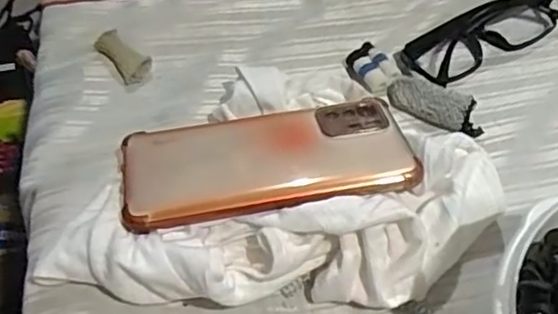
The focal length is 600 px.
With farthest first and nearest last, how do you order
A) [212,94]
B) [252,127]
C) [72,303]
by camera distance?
[212,94], [252,127], [72,303]

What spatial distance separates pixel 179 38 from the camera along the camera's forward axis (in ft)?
1.43

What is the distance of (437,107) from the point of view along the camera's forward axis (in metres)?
0.38

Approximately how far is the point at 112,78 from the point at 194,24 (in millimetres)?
75

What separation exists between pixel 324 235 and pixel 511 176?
13.1 cm

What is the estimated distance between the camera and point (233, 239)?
0.32 metres

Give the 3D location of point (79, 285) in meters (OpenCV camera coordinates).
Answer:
(-0.103, 0.067, 0.310)

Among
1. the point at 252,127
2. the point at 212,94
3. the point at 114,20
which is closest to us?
the point at 252,127

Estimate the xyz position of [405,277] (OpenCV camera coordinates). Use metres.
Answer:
(0.066, 0.062, 0.312)

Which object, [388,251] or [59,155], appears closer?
[388,251]

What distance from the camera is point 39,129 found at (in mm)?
393

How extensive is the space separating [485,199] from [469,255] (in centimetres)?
3.2

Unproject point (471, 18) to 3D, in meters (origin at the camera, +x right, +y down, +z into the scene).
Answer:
(0.134, -0.096, 0.418)

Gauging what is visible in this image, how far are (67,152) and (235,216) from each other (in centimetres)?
13.1

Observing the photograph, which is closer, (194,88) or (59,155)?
(59,155)

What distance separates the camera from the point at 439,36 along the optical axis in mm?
411

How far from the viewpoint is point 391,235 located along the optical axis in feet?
1.03

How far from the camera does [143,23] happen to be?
0.45 metres

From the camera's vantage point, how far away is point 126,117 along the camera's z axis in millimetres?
396

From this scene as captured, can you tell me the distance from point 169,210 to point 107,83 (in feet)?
0.45

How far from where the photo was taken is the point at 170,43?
0.43 metres

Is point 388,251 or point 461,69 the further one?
point 461,69

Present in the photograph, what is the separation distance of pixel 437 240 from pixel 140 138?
179 millimetres
